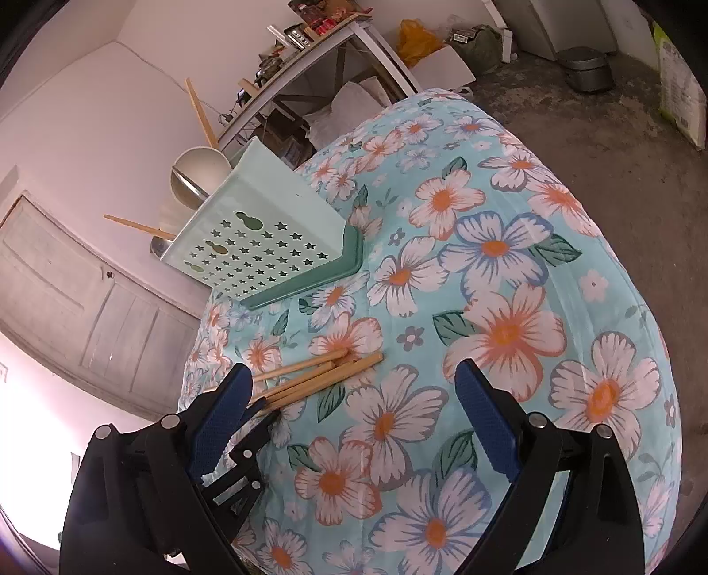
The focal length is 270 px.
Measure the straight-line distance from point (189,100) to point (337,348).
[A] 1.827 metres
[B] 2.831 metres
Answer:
B
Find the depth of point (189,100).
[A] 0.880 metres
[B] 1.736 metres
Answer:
B
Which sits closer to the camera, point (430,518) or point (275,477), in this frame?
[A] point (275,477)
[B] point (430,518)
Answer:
B
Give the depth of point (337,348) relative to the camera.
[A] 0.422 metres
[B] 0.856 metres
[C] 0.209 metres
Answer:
C
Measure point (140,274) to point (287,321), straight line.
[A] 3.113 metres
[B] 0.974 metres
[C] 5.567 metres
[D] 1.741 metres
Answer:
D
